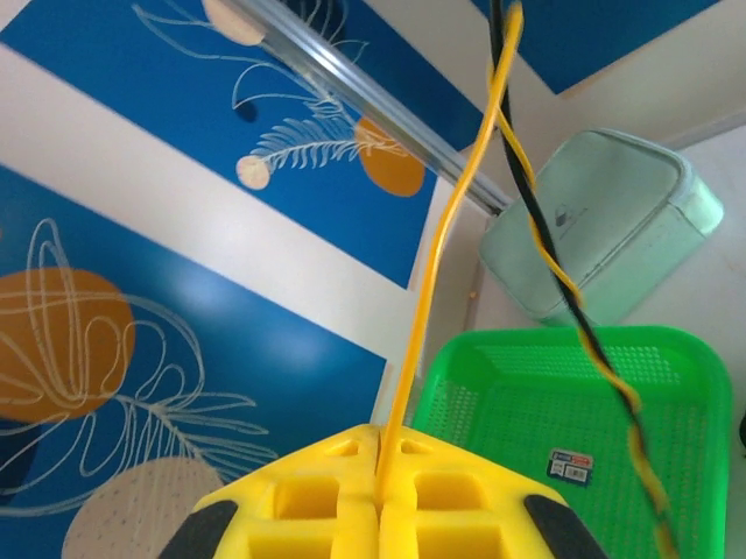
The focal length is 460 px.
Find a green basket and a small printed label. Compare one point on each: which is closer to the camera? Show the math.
Green basket: pixel (508, 395), depth ≈ 65.6 cm
Small printed label: pixel (571, 466), depth ≈ 53.3 cm
Compare the depths: 53.3 < 65.6
Closer: small printed label
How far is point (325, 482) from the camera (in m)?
0.073
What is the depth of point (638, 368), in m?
0.490
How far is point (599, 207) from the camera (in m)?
0.576
